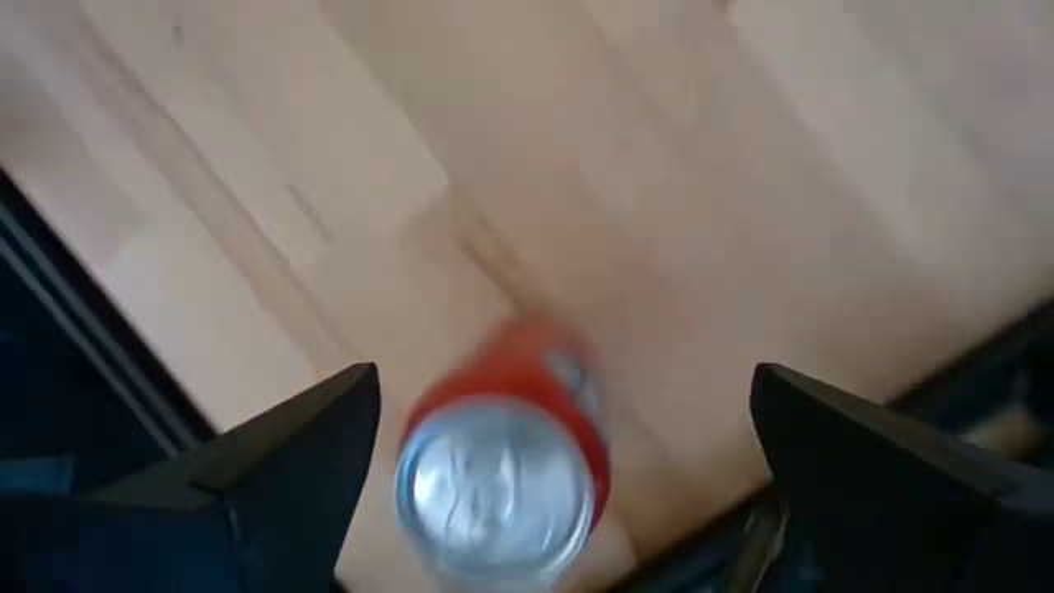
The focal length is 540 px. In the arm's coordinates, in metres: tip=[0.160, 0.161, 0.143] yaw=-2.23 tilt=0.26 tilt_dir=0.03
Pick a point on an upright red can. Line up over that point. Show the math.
Upright red can: pixel (506, 462)
Where the gripper would land: (602, 283)
Offset right in the picture: about -0.021 m
Offset up in the picture: about -0.033 m
Picture right, in the arm's axes = (cos(yaw), sin(yaw)) = (cos(-2.23), sin(-2.23)) = (-0.612, -0.790)
Picture up, in the arm's axes = (-sin(yaw), cos(yaw)) = (0.790, -0.612)
Move = offset right * picture right + offset up * picture up = -0.021 * (-0.612, -0.790) + (-0.033) * (0.790, -0.612) = (-0.013, 0.037) m
Goal = tip + move = (0.160, 0.161) + (-0.013, 0.037) = (0.147, 0.198) m
Length of the move = sqrt((-0.013)^2 + 0.037^2) = 0.039 m
Lined up already (within 0.02 m)? 0.039 >= 0.02, so no
